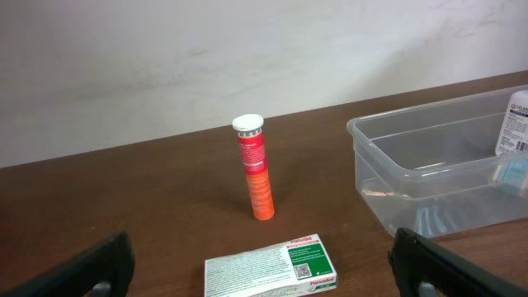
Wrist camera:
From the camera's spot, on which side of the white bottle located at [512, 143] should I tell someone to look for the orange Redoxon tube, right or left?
Left
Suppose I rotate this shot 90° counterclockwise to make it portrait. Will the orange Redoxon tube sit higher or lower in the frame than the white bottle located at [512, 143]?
Lower
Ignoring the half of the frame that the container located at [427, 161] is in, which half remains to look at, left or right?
Left
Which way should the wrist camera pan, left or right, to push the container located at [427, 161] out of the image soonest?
Left
